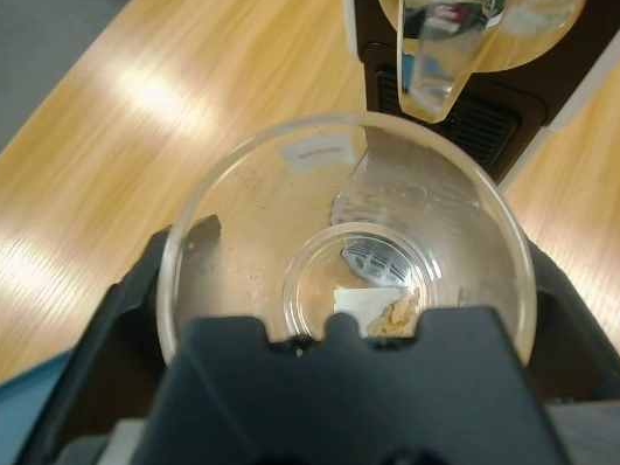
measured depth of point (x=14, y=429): 26 centimeters
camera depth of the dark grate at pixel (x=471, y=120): 16 centimeters
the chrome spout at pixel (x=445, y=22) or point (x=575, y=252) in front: The chrome spout at pixel (x=445, y=22)
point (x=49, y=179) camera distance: 33 centimeters
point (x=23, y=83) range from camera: 153 centimeters
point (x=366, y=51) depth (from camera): 15 centimeters
